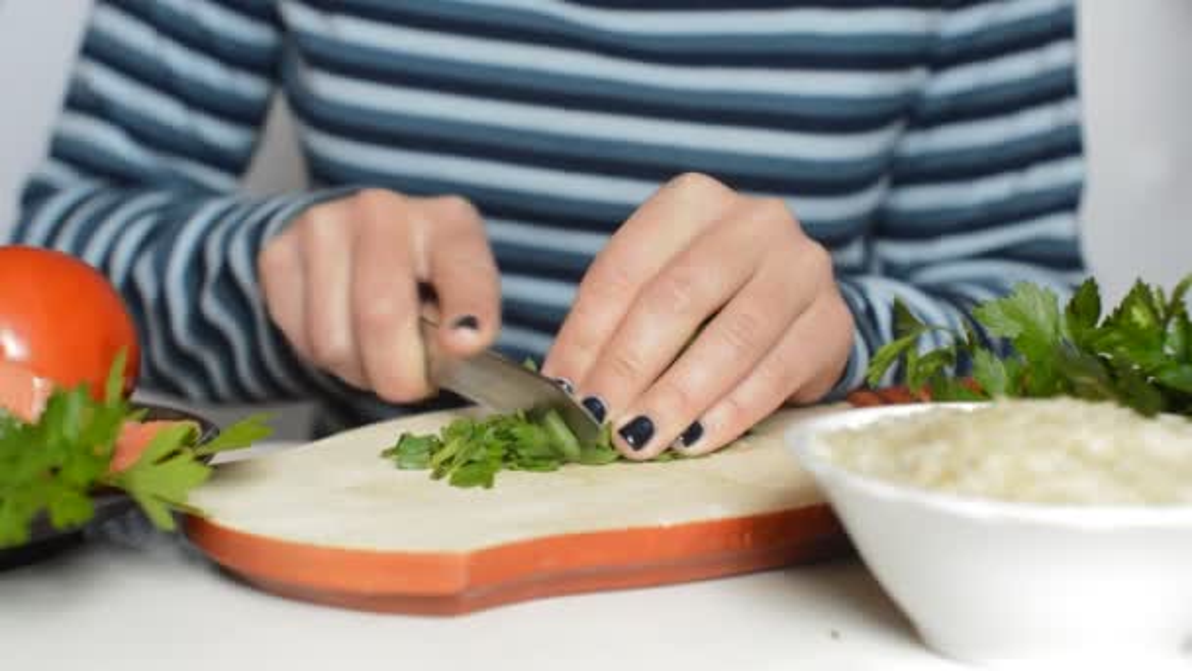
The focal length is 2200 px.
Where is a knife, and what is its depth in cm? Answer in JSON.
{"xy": [506, 387], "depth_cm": 77.5}
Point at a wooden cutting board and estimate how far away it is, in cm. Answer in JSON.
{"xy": [504, 524], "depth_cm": 68.3}
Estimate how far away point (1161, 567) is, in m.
0.59
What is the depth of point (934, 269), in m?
1.11
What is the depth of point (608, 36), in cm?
106.0
